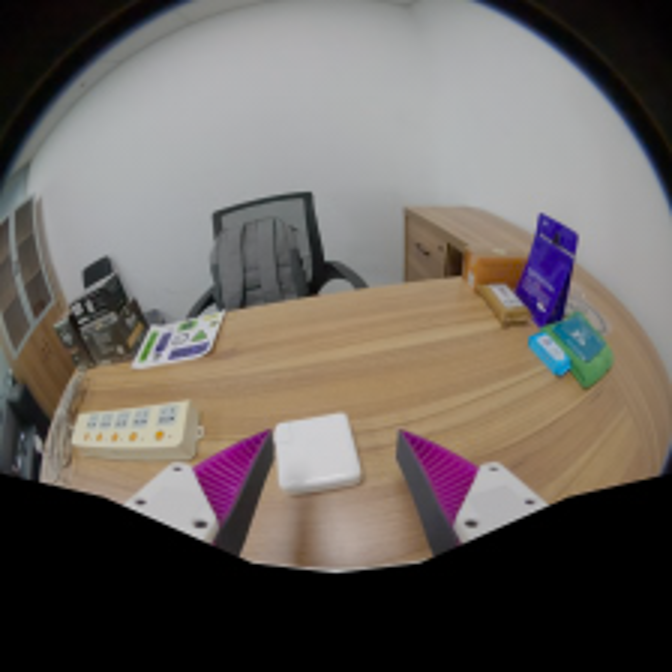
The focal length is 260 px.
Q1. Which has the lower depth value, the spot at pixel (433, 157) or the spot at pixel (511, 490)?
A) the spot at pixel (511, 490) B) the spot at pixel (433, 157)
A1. A) the spot at pixel (511, 490)

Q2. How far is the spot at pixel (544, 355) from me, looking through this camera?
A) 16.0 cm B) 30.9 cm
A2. B) 30.9 cm

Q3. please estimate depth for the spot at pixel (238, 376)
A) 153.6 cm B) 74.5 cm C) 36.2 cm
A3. C) 36.2 cm

